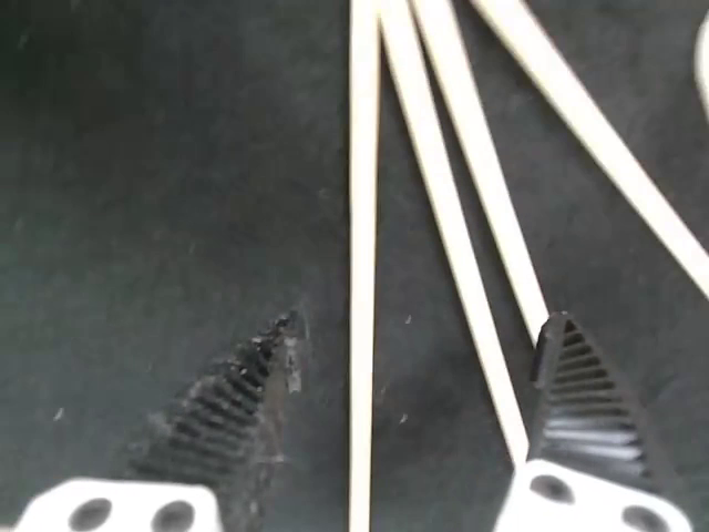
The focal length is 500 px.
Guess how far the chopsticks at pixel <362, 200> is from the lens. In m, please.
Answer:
0.126 m
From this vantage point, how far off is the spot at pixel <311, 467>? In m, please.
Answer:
0.149 m
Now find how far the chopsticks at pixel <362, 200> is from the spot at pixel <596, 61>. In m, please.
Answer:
0.067 m
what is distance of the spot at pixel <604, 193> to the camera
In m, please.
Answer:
0.136 m
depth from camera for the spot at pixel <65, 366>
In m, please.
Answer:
0.131 m
